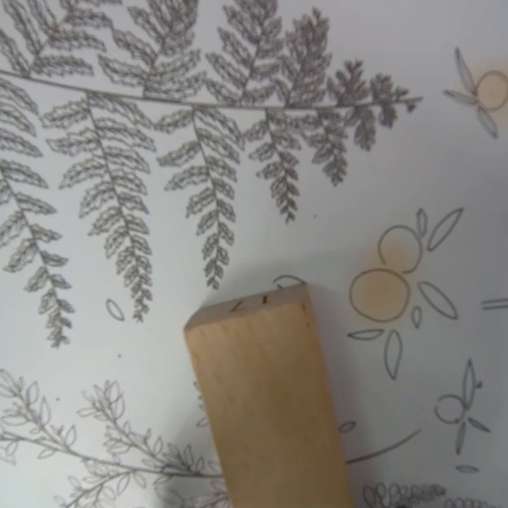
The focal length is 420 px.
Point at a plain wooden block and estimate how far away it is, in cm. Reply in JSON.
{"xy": [252, 338], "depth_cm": 8.3}
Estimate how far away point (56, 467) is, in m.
0.105
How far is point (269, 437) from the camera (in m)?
0.087
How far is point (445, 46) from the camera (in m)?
0.085
